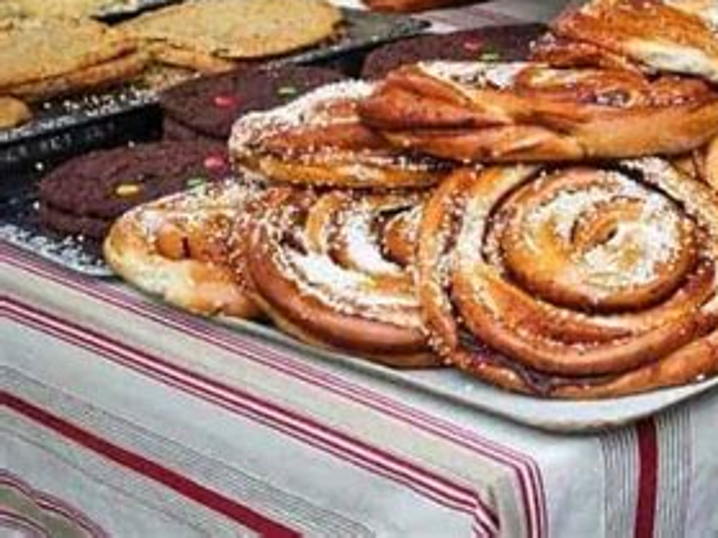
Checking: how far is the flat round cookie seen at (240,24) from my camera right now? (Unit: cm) 253.9 centimetres.
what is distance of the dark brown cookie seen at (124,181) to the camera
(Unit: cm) 215.0 centimetres.
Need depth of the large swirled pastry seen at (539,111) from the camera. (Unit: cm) 197.8 centimetres.
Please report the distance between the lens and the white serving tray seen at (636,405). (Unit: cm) 187.0 centimetres.
